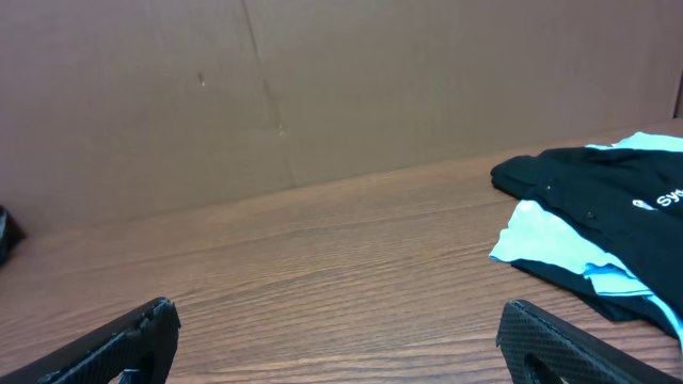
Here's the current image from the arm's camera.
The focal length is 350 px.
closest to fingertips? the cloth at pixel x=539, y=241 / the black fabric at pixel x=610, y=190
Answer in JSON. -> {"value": "cloth"}
